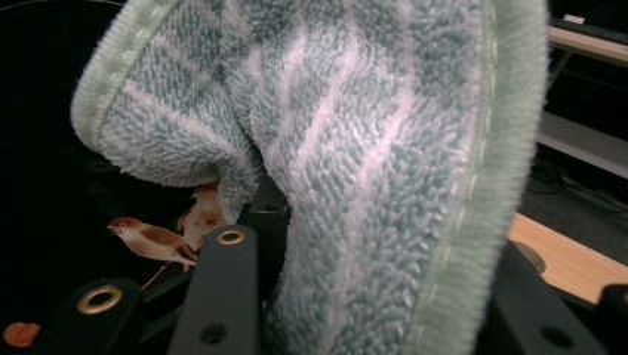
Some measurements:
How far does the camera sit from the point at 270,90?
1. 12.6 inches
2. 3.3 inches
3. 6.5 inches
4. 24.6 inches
2
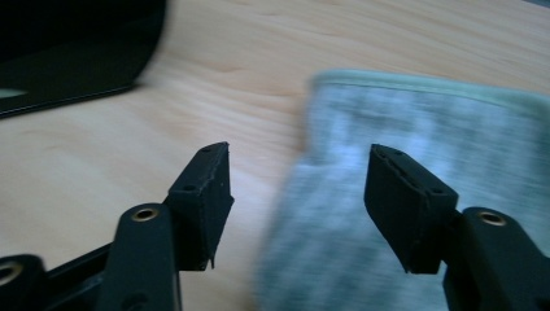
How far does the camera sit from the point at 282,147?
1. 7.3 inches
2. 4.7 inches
1
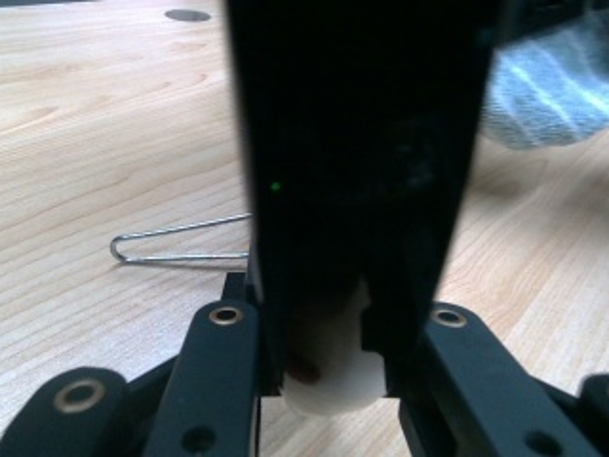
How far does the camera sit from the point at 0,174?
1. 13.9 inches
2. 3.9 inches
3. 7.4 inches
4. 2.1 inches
3
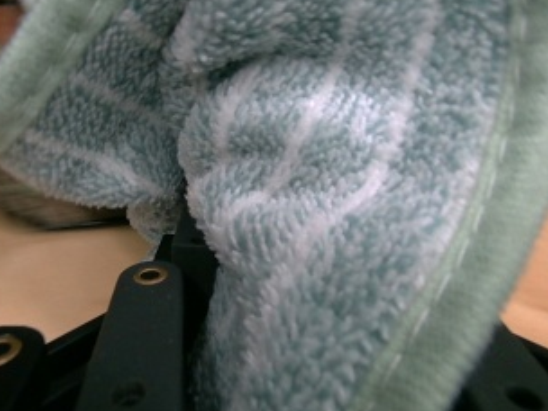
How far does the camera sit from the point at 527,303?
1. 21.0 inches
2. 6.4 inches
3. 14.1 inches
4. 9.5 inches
2
